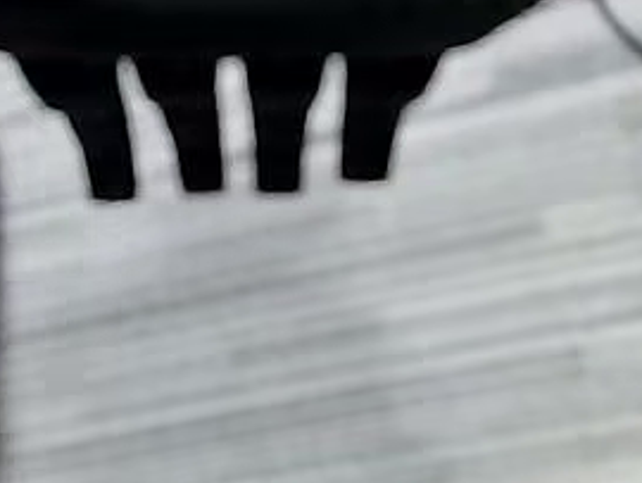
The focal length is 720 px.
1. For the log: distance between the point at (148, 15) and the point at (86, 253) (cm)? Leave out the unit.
58.9
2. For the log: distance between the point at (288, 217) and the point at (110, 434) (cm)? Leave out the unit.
23.5
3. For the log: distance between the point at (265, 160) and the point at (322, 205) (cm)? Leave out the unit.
46.6
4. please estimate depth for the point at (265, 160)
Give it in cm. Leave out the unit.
14.7
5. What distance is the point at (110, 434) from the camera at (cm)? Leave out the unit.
60.4
